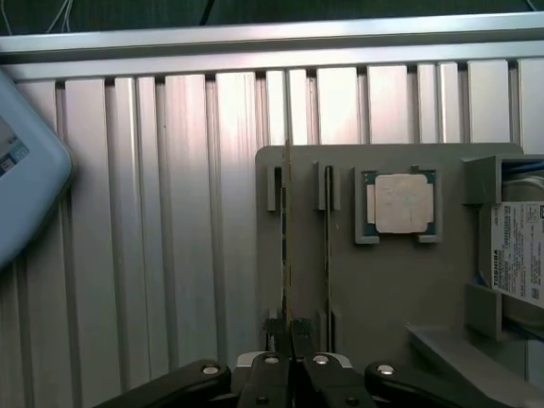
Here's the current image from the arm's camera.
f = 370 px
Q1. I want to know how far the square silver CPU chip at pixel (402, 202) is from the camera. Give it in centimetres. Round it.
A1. approximately 27 cm

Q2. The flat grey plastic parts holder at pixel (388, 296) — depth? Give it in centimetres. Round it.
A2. approximately 28 cm

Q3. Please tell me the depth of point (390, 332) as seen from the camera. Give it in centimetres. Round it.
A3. approximately 28 cm

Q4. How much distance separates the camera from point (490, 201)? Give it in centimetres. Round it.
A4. approximately 26 cm

